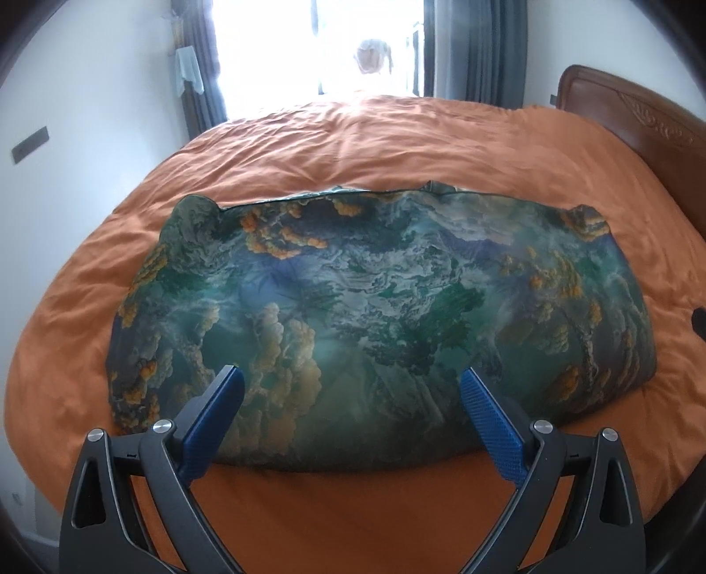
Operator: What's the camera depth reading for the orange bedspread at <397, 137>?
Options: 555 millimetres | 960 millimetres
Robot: 555 millimetres
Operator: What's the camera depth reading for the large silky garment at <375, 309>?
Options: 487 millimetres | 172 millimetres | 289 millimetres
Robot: 172 millimetres
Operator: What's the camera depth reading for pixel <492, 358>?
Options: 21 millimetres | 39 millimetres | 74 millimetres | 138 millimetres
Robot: 138 millimetres
